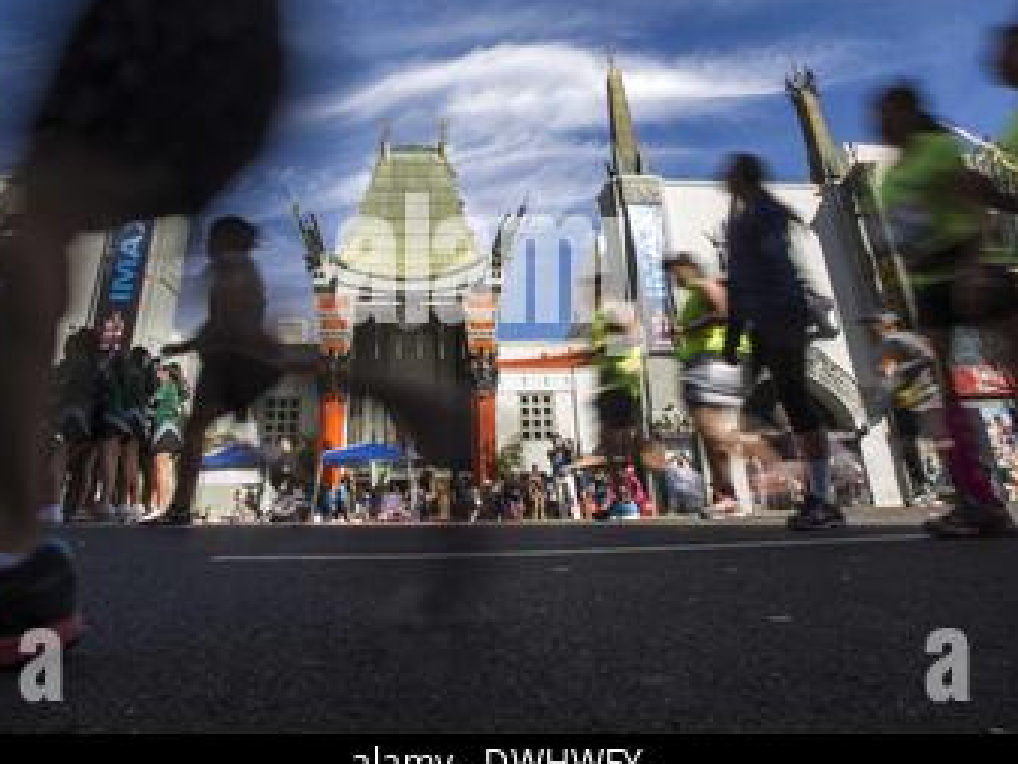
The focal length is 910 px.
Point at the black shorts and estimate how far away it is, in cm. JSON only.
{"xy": [155, 104], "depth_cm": 141.4}
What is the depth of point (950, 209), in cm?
308.9
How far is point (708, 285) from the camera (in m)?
4.158
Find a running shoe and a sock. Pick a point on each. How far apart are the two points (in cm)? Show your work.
Running shoe: at (974, 523), depth ≈ 306.0 cm
Sock: at (965, 460), depth ≈ 319.8 cm
Gap across the image ≈ 19.5 cm
Depth gap = 319.8 − 306.0 = 13.8 cm
Straight-line distance = √(gap across the image² + depth gap²) = √(19.5² + 13.8²) = 23.9 cm
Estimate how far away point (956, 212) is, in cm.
307.0
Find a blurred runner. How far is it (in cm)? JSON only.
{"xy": [774, 324], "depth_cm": 362.4}
